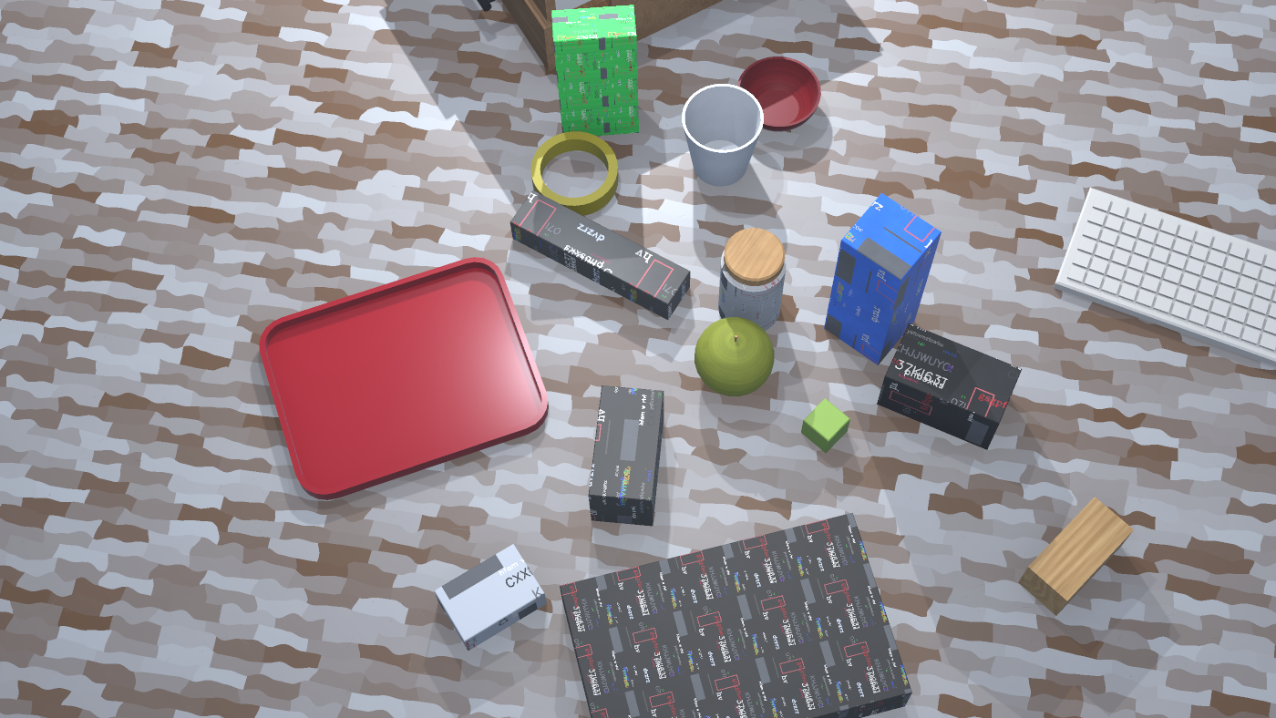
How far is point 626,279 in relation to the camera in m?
1.77

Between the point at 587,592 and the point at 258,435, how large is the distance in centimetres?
40.0

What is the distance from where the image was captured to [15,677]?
163.2 cm

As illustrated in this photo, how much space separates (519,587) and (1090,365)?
646mm

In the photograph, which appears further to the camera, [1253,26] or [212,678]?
[1253,26]

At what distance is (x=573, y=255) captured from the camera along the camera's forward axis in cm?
178.2

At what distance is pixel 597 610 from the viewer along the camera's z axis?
159.6 centimetres

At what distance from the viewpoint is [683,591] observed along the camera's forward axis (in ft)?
5.26

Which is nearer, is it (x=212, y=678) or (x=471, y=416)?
(x=212, y=678)

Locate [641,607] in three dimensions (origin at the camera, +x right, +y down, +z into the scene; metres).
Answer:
(0.003, 0.238, 1.596)

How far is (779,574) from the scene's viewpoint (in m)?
1.61

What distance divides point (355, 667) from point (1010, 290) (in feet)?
2.61

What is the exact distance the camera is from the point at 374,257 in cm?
182.7

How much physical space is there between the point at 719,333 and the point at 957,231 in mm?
319

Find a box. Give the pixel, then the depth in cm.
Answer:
[597, 69], 177.4 cm

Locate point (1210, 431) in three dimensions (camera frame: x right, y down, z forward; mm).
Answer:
(594, 75, 1724)

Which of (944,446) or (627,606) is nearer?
(627,606)

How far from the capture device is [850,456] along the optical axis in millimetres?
1718
